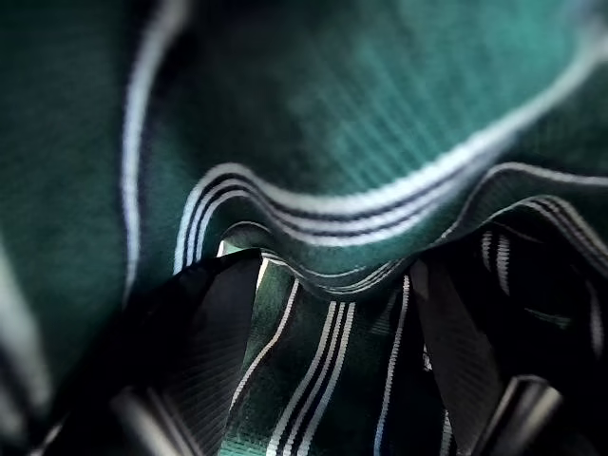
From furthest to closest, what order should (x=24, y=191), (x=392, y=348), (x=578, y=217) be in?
(x=392, y=348)
(x=578, y=217)
(x=24, y=191)

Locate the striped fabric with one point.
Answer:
(362, 105)

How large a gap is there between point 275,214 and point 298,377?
64 mm

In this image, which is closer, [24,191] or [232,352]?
[24,191]

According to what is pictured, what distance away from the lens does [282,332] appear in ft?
0.374

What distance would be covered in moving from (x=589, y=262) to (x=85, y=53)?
11.7 centimetres

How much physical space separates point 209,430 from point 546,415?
0.222 ft

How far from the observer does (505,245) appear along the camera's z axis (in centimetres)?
7.7

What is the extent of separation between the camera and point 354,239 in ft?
0.235

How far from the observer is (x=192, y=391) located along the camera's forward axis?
2.36 inches

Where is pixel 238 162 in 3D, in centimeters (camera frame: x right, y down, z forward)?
(-1.8, -2.0, 7.0)

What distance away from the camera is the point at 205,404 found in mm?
65

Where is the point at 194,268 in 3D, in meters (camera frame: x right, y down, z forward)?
(-0.031, 0.006, 0.074)

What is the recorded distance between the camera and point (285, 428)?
3.96 inches

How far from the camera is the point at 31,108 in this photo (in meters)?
0.042

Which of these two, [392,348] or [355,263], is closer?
[355,263]

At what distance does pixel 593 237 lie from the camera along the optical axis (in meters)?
0.071
